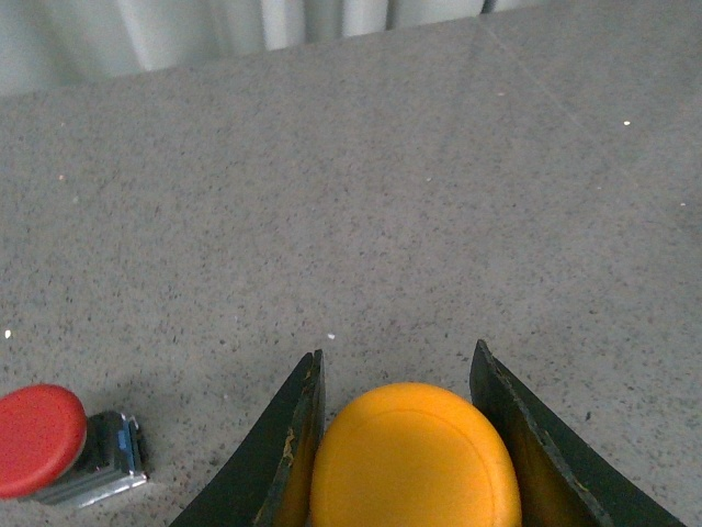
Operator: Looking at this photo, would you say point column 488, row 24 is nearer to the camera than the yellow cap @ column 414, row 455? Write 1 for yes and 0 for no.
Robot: 0
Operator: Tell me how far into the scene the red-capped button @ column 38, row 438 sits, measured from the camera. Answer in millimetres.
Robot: 149 millimetres
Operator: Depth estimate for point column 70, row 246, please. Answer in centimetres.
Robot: 28.2 centimetres
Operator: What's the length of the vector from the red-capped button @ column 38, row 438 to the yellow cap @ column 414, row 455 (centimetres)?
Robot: 14.2 centimetres
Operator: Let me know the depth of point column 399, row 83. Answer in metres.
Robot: 0.404 metres
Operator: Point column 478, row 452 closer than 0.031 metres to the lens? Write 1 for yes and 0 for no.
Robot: 0
